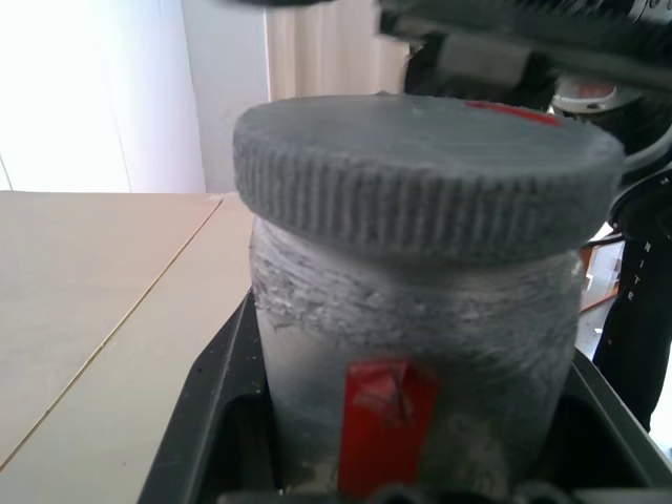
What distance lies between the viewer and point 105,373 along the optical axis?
12.11 inches

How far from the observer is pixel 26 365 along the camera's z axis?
313mm

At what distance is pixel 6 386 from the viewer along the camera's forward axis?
0.961 feet

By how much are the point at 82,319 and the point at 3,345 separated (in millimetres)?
58

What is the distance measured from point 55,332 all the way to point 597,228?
411mm

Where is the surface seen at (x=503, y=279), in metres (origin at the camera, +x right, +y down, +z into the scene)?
(0.023, 0.004, 0.058)

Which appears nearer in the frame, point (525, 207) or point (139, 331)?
point (525, 207)

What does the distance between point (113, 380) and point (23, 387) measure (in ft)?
0.202

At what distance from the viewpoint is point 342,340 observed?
58 mm

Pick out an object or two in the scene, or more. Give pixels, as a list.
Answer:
- jar [415,348]

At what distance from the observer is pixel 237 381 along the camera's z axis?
0.061 metres

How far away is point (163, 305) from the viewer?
1.290 ft

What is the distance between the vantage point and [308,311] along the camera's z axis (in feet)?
0.190

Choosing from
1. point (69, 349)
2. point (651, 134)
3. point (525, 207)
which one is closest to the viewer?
point (525, 207)

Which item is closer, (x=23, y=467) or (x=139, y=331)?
(x=23, y=467)

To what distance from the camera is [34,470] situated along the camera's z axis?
0.235 meters

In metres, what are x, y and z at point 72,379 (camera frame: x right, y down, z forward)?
(-0.195, 0.095, 0.302)

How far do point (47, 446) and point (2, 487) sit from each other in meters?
0.027
